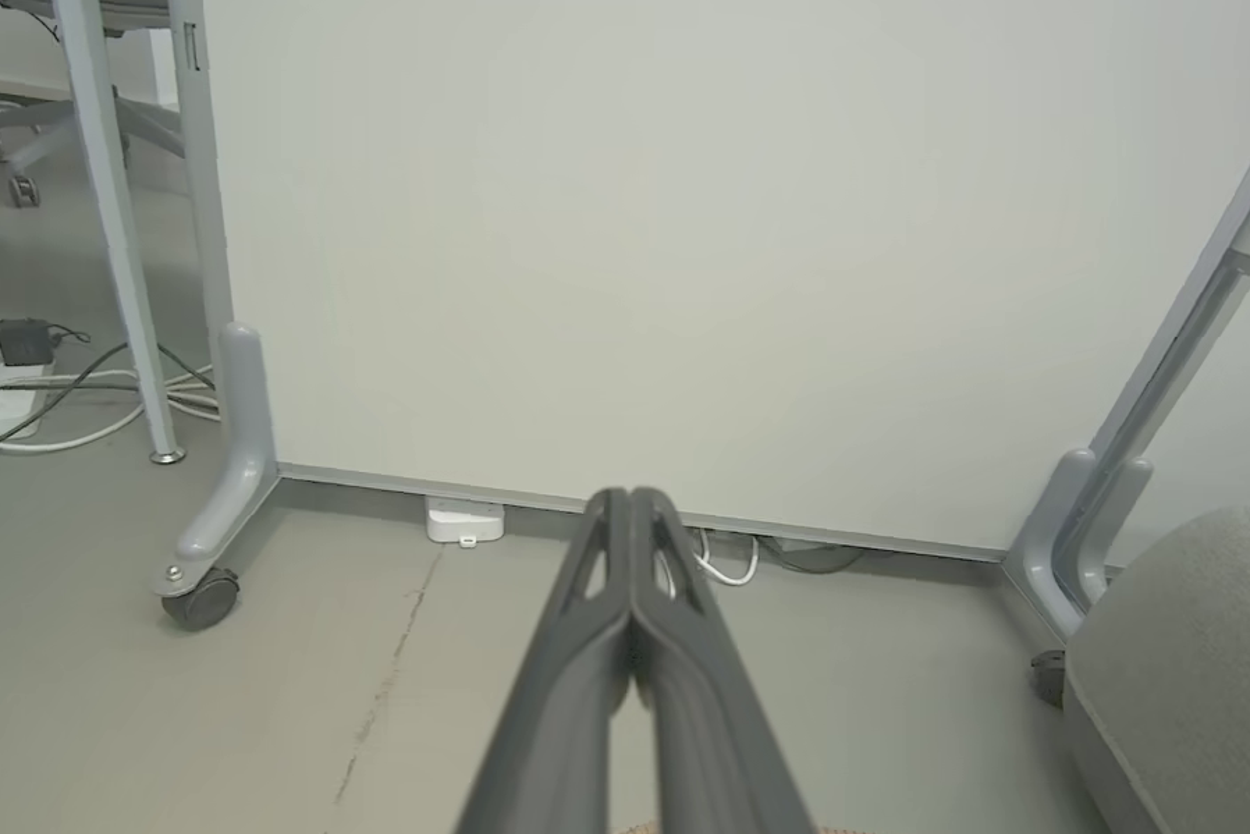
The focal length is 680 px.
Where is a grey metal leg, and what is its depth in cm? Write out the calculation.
Position in the image: (249, 469)
Opposite edges: (203, 580), (262, 355)
Apparent span = √((262 − 203)² + (580 − 355)²) = 233 px
Actual span ≈ 23.7 cm
Depth = focal length × actual span ÷ apparent span = 680 × 23.7 ÷ 233 = 69.2 cm
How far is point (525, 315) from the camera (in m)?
0.691
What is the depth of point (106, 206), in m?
0.728
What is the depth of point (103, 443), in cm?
86.7
